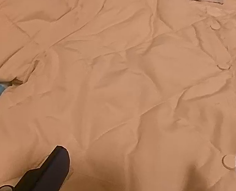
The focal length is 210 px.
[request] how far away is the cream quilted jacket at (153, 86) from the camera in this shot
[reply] About 208 mm.
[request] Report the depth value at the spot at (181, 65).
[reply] About 227 mm.
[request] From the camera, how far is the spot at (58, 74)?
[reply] About 230 mm.
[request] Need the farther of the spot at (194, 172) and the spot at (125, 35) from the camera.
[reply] The spot at (125, 35).
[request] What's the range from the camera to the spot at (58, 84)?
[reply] About 221 mm.
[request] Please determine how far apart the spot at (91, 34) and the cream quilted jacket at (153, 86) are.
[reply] About 121 mm.
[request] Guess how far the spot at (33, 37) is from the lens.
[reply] About 259 mm.
